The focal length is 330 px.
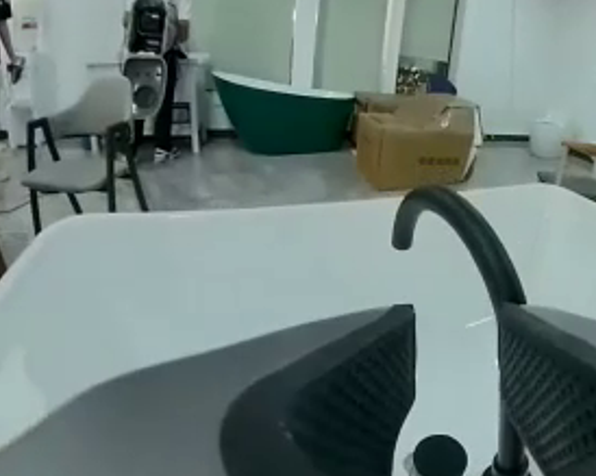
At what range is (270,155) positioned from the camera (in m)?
2.934

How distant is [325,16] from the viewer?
9.589 feet

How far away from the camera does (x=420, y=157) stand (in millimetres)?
2139

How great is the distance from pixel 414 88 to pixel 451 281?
120.61 inches

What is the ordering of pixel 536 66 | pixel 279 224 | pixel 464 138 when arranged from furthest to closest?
pixel 536 66 > pixel 464 138 > pixel 279 224

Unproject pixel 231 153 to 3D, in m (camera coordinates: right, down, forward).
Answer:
(-0.591, -0.697, 2.968)

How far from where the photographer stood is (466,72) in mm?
3046

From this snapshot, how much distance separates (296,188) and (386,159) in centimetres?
64.8

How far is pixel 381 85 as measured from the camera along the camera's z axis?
3236mm

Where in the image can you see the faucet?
[468,233]

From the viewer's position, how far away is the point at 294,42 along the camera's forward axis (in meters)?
2.994

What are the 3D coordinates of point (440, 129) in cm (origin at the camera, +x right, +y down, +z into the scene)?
(93.9, -73.4, 203.9)

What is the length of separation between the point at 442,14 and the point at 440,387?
143.35 inches

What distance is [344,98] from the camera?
2.742m

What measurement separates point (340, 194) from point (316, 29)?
1.918 metres

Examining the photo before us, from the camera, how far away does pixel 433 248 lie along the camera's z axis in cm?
83.5

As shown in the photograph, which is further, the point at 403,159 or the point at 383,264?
the point at 403,159

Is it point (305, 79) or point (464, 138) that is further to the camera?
point (305, 79)
